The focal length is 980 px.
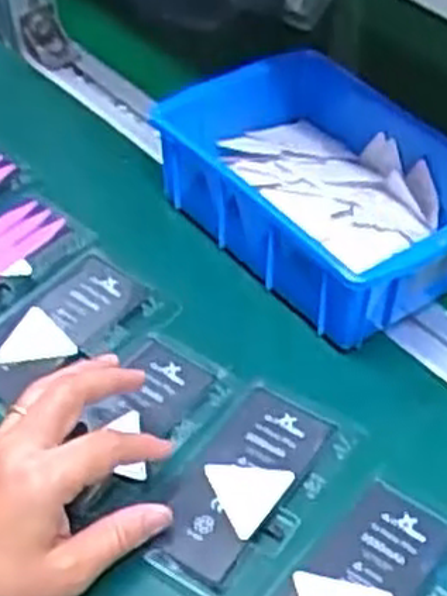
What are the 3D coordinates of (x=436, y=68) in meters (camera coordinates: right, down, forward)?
(0.154, -0.164, 0.732)

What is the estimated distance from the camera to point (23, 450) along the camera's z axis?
447mm

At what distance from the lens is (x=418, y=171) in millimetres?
616

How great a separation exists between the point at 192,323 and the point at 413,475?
17.2 centimetres

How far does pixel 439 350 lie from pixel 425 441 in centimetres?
7.9

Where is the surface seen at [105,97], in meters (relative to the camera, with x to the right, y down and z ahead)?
(-0.090, -0.151, 0.771)

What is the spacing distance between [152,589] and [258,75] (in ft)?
1.17

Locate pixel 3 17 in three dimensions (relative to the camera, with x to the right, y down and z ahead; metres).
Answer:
(-0.175, -0.221, 0.813)

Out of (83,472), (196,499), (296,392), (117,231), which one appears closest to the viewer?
(83,472)

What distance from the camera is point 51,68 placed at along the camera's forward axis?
31.39 inches

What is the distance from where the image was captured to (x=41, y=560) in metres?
0.43

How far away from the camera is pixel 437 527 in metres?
0.48

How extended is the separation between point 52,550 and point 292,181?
305 millimetres

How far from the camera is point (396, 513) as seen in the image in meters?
0.48

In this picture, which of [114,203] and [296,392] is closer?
[296,392]

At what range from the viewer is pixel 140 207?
0.69m

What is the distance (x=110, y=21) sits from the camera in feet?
2.87

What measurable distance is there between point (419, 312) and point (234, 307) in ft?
0.37

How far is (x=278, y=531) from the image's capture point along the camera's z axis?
0.48m

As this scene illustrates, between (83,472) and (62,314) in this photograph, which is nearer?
(83,472)

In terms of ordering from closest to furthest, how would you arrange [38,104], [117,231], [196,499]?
[196,499] < [117,231] < [38,104]

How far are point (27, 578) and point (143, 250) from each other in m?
0.29

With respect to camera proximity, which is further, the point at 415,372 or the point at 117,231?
the point at 117,231
